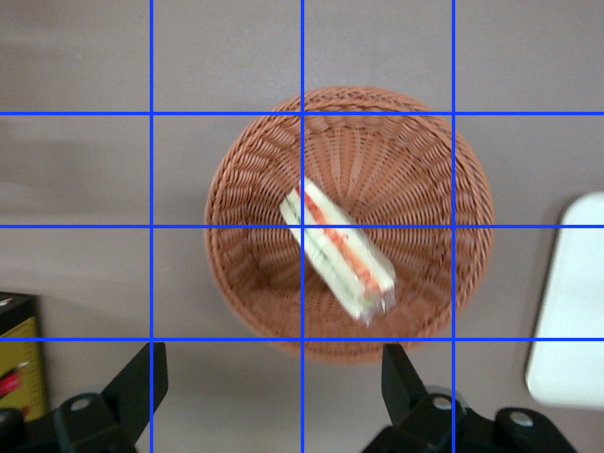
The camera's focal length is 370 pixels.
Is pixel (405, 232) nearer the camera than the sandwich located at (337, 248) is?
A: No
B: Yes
A

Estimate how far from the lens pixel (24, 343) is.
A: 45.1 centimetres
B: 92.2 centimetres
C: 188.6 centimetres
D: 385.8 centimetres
A

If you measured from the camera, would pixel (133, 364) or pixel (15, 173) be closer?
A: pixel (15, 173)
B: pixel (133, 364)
B

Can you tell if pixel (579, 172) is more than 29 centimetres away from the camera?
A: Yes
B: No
A

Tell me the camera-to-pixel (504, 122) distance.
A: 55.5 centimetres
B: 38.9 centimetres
B

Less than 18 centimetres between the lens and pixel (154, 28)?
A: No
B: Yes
A

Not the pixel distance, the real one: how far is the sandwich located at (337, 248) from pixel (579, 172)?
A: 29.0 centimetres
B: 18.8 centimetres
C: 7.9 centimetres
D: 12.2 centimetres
A

